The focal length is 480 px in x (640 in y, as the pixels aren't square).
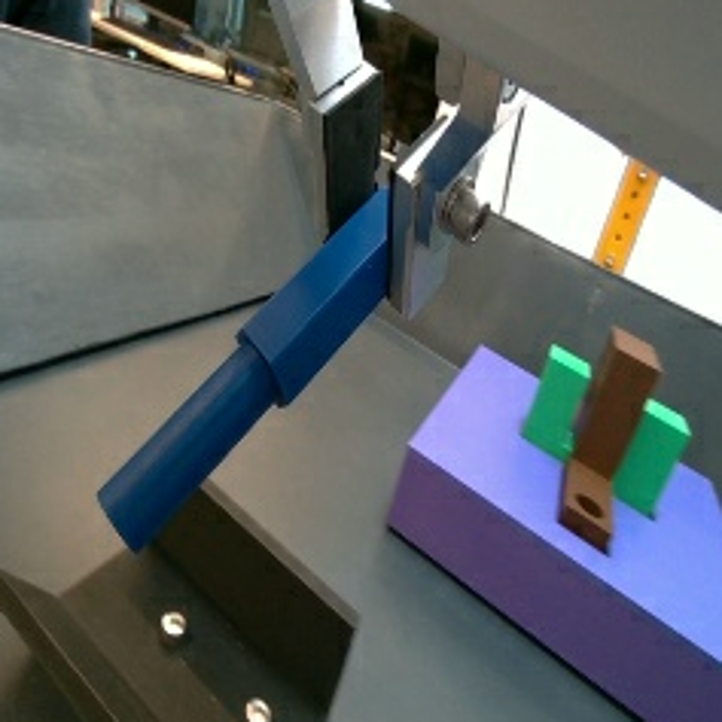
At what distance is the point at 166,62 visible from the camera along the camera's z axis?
2.376 metres

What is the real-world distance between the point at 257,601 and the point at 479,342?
426 millimetres

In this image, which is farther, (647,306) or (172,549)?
(647,306)

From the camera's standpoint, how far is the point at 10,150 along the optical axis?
1.139 feet

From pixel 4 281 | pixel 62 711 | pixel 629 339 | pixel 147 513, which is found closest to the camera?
pixel 147 513

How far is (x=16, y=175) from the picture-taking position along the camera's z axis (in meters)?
0.347

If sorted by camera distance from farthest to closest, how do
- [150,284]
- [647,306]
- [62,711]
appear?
[647,306] > [150,284] > [62,711]

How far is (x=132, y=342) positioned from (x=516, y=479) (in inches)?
12.43

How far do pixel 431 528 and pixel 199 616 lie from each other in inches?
6.07

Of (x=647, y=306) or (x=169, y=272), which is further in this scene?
(x=647, y=306)

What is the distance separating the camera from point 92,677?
0.169 metres

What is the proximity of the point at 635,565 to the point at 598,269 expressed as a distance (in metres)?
0.315

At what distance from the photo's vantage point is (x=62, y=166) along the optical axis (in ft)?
1.240

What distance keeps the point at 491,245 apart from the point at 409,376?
167mm

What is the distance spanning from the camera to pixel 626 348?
338 mm

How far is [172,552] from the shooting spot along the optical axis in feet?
0.813

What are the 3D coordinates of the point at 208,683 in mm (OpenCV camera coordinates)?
(-67, 107, 208)

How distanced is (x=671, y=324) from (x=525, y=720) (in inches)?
15.67

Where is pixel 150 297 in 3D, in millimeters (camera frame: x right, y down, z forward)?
(-186, -43, 416)

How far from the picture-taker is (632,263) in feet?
2.123

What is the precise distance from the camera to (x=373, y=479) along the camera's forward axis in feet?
1.220

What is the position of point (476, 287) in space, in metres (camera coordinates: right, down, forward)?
(0.143, -0.068, 0.589)

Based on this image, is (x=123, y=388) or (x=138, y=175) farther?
(x=138, y=175)
